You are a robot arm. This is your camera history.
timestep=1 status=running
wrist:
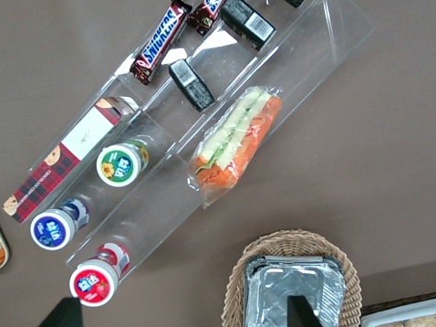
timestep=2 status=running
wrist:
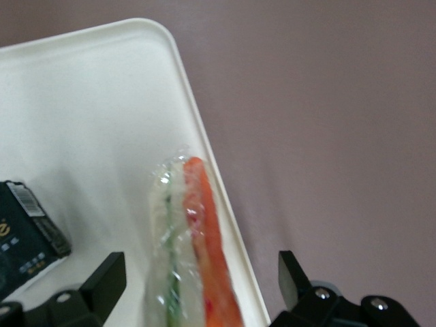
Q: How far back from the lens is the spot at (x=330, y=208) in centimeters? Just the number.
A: 24.8
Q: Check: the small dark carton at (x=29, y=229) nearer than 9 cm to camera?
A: No.
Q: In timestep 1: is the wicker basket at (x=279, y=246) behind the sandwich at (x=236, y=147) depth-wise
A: Yes.
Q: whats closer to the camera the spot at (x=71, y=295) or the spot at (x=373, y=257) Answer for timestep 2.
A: spot at (x=71, y=295)
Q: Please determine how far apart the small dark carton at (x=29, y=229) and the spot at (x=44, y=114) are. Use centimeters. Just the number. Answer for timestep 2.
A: 10.2
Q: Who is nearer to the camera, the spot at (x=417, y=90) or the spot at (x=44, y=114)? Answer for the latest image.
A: spot at (x=44, y=114)
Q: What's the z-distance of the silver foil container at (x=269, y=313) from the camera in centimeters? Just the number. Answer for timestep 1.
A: 59.8
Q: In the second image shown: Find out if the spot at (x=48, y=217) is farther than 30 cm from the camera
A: No.
